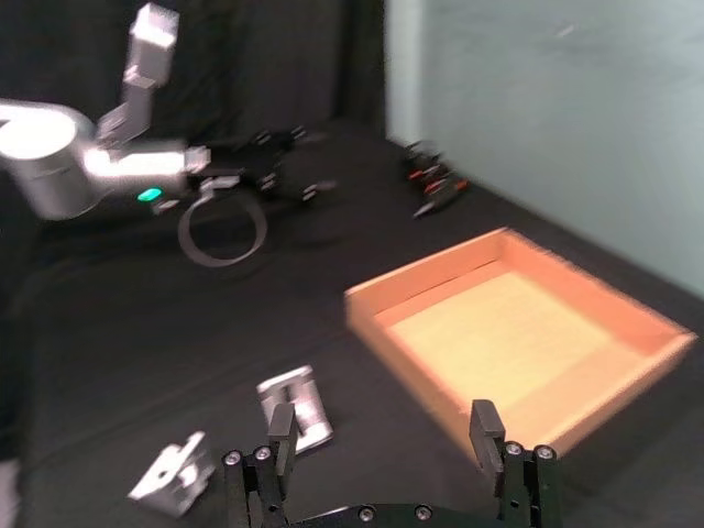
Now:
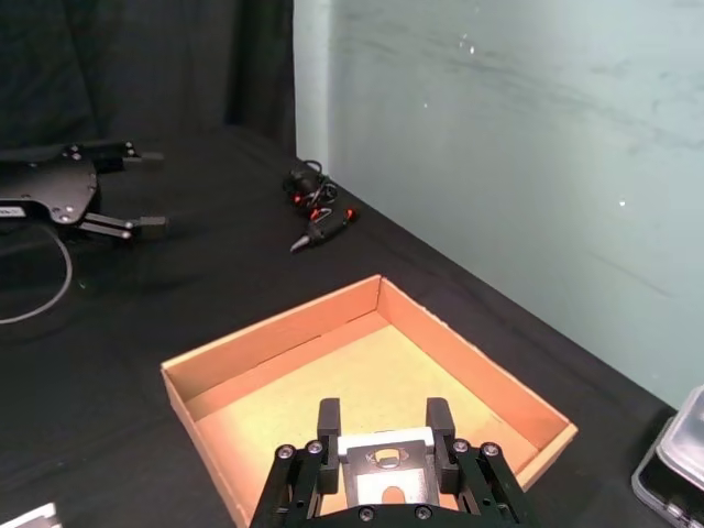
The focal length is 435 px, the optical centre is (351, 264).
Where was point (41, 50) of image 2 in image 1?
[189, 65]
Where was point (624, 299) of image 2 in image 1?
out of view
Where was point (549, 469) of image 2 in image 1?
[662, 375]
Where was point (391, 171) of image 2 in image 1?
[480, 153]
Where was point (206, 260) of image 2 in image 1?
[348, 225]
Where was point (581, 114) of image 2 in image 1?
[679, 85]
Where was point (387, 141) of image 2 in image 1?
[477, 126]
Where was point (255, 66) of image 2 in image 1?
[355, 65]
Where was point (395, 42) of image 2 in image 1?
[485, 32]
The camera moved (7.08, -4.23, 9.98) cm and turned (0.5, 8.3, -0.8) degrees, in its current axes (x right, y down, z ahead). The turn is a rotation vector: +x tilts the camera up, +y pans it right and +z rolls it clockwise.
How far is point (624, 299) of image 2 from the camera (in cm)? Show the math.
In image 1: out of view, so can't triangulate
Depth ≈ 62.6 cm
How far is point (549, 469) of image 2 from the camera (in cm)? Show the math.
In image 1: (662, 375)
Lens distortion: small
With the camera's turn undone = (662, 375) rotated by (-0.5, -8.3, 0.8) degrees = (574, 373)
Disparity in y = 373 − 469 = -96 px
Pixels from centre = 373 − 264 = 109 px
Depth = (focal length × move down − pixels from centre × move ahead) / disparity = (435 × (-4.23) − 109 × 9.98) / (-96) = (-1840.05 − 1087.82) / (-96) = -2927.87 / (-96) = 30.5 cm
